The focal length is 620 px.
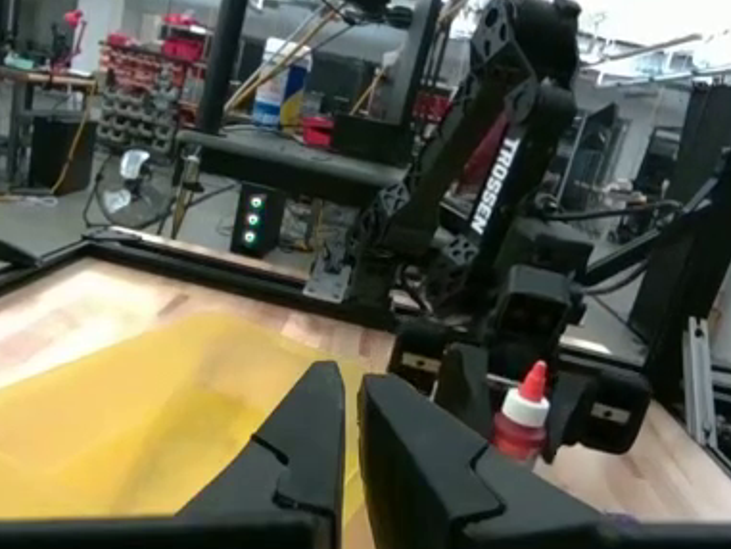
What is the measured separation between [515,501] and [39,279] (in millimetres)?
797

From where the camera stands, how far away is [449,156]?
2.157 feet

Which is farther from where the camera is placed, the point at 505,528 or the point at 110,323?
the point at 110,323

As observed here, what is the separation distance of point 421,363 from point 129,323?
37.8 cm

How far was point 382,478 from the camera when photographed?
89 millimetres

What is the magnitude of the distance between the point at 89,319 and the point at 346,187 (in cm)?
45.9

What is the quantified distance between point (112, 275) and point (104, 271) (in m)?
0.01

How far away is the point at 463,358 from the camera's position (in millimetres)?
412

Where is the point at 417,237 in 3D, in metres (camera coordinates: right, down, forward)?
(0.057, -0.043, 0.728)

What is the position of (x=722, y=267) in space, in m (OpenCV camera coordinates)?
(0.404, -0.007, 0.751)

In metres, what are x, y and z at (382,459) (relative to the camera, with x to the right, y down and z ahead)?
(0.002, 0.026, 0.088)

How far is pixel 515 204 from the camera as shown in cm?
54.7

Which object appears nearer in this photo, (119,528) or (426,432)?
(119,528)

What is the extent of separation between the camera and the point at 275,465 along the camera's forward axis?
0.07 m

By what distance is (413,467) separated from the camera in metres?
0.07

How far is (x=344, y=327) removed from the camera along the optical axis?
883 mm

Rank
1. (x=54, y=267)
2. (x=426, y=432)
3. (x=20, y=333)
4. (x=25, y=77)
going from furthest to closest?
1. (x=25, y=77)
2. (x=54, y=267)
3. (x=20, y=333)
4. (x=426, y=432)

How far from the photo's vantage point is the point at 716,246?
29.30 inches

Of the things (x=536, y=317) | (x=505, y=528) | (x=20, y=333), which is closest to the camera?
(x=505, y=528)

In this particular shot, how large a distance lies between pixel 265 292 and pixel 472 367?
562mm

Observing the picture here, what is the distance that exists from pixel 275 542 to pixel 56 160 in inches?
171.23

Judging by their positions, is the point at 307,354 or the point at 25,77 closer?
the point at 307,354

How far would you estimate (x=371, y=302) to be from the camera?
92.0 cm
